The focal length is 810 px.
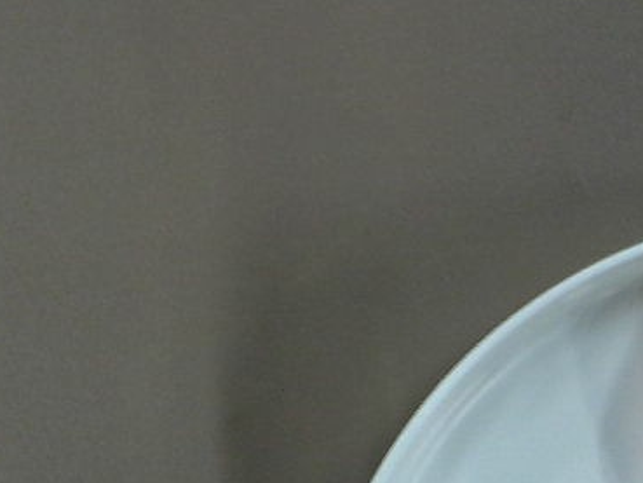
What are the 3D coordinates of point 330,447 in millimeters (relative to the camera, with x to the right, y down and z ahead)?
(2, 42, 170)

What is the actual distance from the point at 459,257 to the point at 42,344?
0.287 ft

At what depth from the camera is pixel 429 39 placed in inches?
6.66

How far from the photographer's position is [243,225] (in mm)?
166

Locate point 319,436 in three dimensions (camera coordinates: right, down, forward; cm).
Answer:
(0.0, 4.0, 17.0)

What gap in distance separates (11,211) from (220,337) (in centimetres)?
4.9

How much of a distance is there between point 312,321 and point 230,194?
31mm

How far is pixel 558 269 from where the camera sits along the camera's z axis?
0.17 metres

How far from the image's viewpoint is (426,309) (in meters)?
0.17

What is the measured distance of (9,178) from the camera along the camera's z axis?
0.16 metres

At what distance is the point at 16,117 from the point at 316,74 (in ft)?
0.20

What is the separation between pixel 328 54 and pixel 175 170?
40 millimetres

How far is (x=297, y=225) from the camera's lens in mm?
168

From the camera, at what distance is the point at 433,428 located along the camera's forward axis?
16.4 centimetres

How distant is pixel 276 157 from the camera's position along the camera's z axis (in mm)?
167

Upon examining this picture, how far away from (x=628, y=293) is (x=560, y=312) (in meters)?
0.01

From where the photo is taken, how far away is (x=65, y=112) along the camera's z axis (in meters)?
0.16

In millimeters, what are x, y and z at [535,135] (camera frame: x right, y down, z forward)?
(45, -23, 173)
